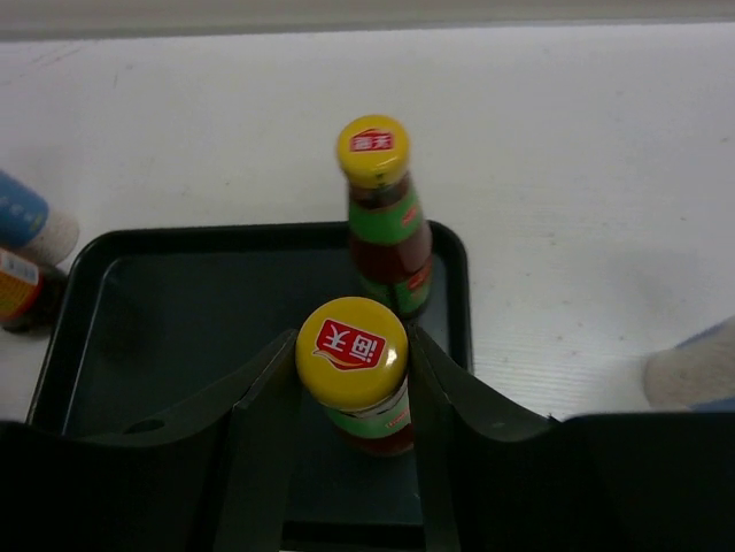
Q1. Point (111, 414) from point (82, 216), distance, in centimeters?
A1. 20.3

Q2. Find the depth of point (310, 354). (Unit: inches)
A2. 5.0

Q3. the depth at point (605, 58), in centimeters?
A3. 43.3

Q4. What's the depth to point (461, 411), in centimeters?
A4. 7.8

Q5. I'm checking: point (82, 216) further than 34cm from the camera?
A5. yes

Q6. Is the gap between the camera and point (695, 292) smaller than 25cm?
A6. no

